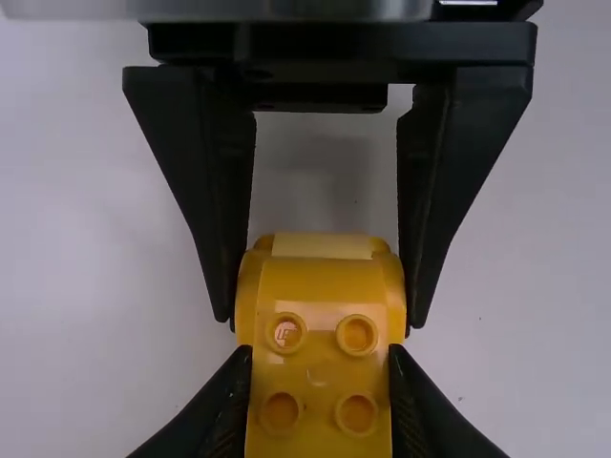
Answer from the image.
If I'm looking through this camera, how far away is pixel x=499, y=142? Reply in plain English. The camera is 8.9 centimeters from pixel x=499, y=142.
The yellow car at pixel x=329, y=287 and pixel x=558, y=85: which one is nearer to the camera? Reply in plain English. The nearer one is the yellow car at pixel x=329, y=287.
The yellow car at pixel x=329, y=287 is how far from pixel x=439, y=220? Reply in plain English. My estimate is 3.5 centimeters.
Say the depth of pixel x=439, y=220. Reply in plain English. Around 10.2 centimeters.
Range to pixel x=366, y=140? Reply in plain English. Somewhere near 17.3 centimeters.
